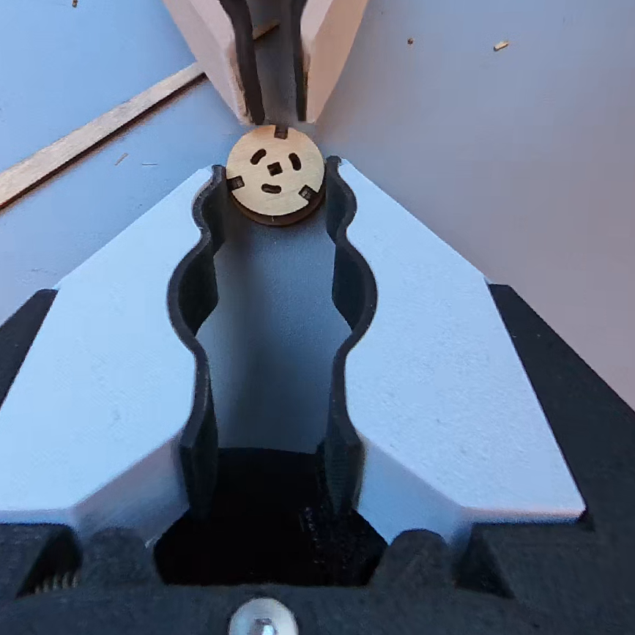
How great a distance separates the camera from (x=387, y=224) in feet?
0.358

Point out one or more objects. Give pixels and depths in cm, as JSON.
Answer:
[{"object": "wooden disc", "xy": [275, 182], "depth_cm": 14.1}, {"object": "table", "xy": [567, 130], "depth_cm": 15.3}]

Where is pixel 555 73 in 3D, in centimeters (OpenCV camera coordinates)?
(6.3, -6.7, 15.3)

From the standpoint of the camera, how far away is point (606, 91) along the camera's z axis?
0.153m

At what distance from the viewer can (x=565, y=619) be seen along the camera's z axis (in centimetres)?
6.1

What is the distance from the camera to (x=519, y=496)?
0.070 m

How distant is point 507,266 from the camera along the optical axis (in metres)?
0.152

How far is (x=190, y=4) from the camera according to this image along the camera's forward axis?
0.113 meters

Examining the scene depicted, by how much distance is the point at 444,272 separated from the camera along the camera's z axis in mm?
99

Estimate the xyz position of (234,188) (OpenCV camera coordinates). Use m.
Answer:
(-0.021, -0.033, 0.142)

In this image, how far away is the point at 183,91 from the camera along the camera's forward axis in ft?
0.496
